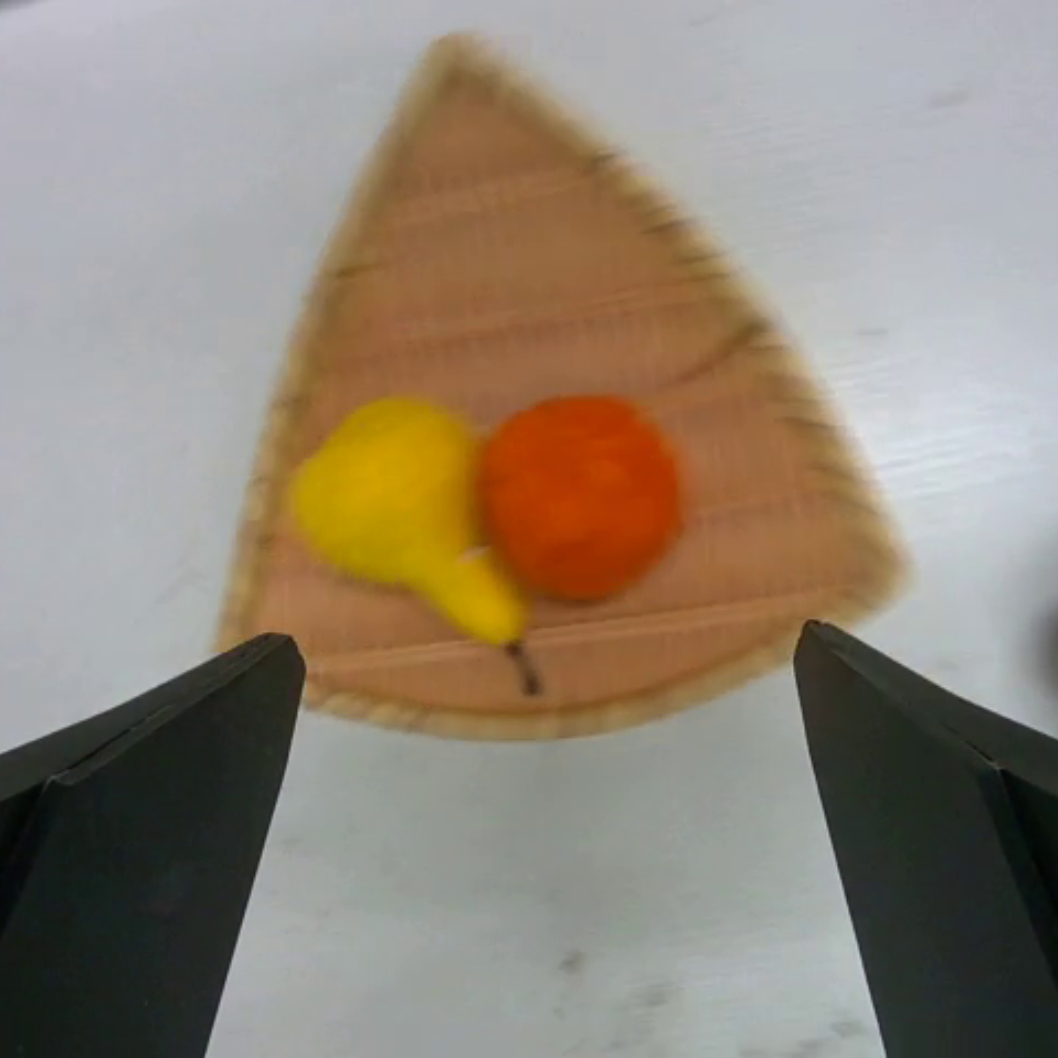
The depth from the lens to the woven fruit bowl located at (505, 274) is 12.3 inches.
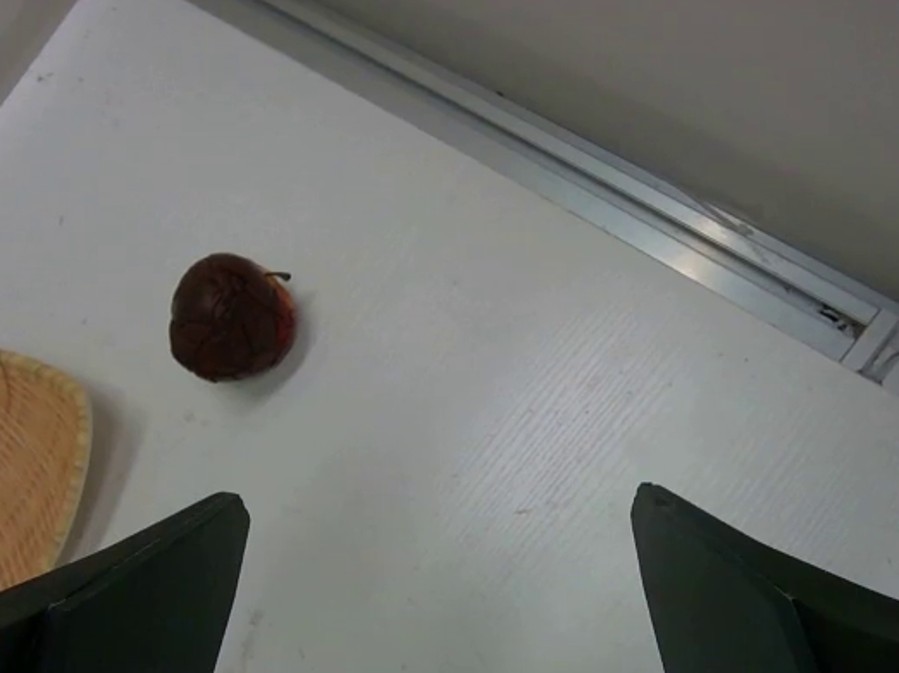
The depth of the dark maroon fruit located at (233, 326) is 14.1 inches.
